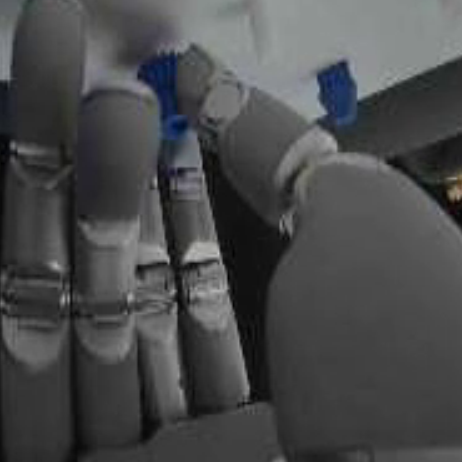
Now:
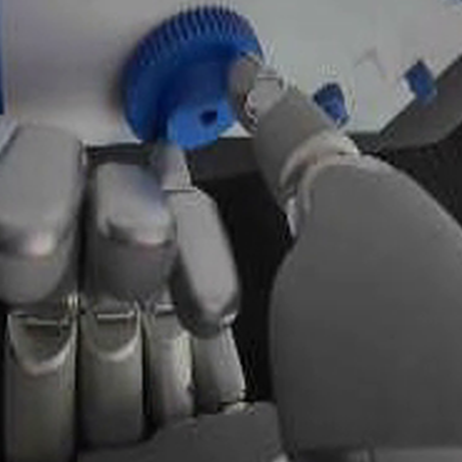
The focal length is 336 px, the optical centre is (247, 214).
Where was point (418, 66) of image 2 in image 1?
[339, 68]
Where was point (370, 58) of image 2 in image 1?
[251, 16]
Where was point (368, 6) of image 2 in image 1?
out of view
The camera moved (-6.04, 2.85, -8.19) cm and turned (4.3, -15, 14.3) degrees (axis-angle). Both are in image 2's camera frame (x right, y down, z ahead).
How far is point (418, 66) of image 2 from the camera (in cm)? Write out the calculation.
Match in image 1: (339, 68)
Lens distortion: too large to triangulate
Depth ≈ 23.4 cm
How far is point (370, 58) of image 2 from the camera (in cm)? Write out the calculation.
Match in image 1: (251, 16)
Lens distortion: too large to triangulate
Depth ≈ 19.6 cm
